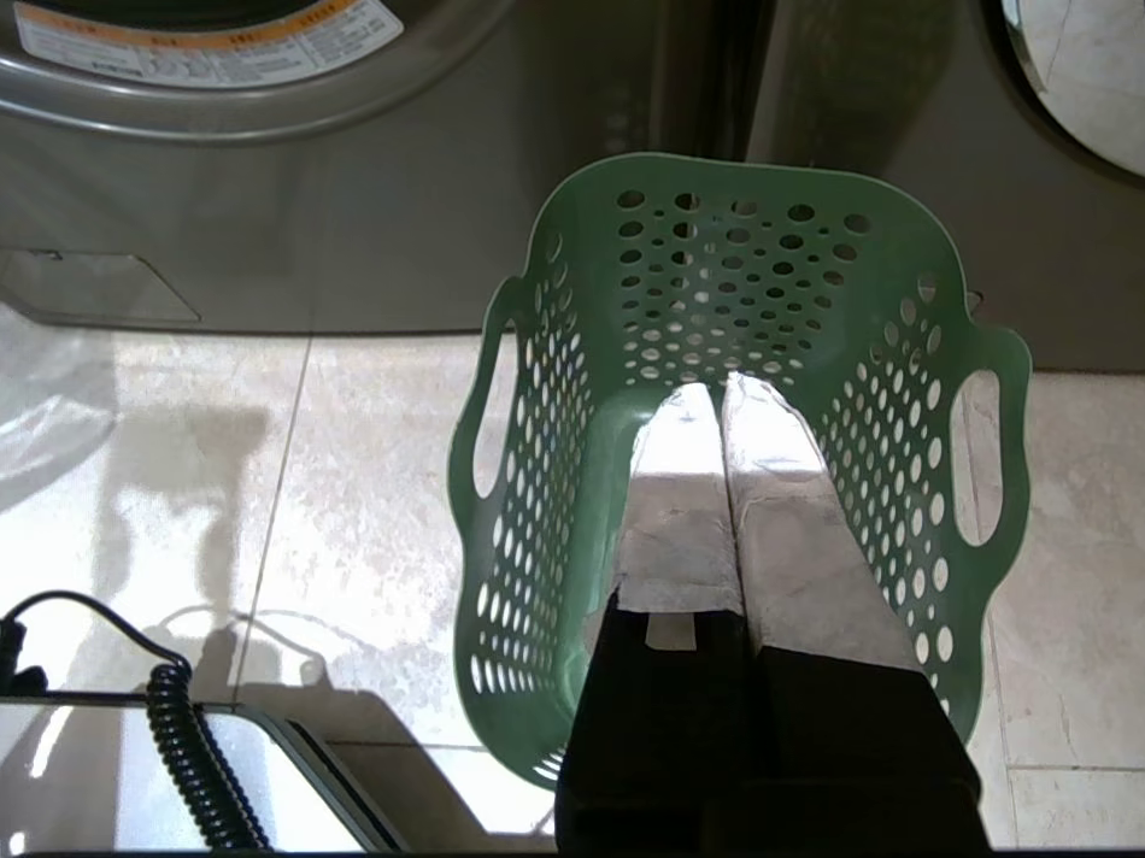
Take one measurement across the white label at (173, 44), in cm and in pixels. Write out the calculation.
Actual size ≈ 23.2 cm
Edge pixels: (23, 46), (386, 43)
Size in pixels = sqrt((386 - 23)^2 + (46 - 43)^2) = 363 px
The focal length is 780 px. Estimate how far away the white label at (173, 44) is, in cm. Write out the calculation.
Depth = focal length * actual size / size in pixels = 780 * 23.2 / 363 = 49.9 cm
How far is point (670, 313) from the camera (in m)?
0.645
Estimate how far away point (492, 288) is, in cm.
71.8
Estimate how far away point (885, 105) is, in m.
0.492
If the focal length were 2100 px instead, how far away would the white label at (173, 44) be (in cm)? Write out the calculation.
Depth = focal length * actual size / size in pixels = 2100 * 23.2 / 363 = 134.2 cm
